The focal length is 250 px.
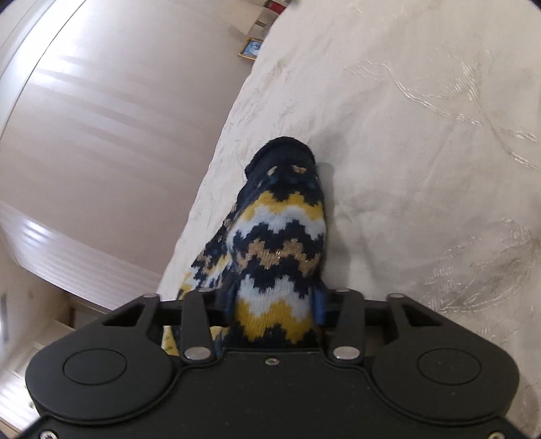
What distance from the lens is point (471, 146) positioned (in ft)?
0.228

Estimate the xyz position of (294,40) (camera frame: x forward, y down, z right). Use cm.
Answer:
(33.4, -29.9, 3.0)

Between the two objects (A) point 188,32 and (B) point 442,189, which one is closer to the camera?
(B) point 442,189

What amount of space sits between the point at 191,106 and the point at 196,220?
2.905 ft

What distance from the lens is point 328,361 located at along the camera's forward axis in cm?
5.5

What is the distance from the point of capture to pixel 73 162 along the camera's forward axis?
98.0cm

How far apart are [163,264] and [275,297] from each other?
1289mm

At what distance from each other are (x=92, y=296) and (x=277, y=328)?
1553 millimetres

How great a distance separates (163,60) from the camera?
1023 millimetres

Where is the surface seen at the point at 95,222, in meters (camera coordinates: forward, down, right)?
(1.079, -0.002, -0.943)

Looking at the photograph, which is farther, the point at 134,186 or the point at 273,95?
the point at 134,186

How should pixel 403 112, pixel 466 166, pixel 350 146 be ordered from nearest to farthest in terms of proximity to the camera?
pixel 466 166
pixel 403 112
pixel 350 146

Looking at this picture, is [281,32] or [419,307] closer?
[419,307]

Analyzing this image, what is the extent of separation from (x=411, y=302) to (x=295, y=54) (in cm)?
34.5

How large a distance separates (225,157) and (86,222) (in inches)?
43.16

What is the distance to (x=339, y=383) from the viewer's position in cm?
4.6

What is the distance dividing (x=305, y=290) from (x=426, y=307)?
49mm

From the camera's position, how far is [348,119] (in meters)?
0.148

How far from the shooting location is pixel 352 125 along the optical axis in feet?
0.468

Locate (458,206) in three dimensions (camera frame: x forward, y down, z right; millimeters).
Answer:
(74, -6, 66)

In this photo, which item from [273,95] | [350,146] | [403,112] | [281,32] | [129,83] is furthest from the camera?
[129,83]

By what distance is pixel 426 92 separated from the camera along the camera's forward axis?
0.090 metres

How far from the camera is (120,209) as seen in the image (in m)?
1.112
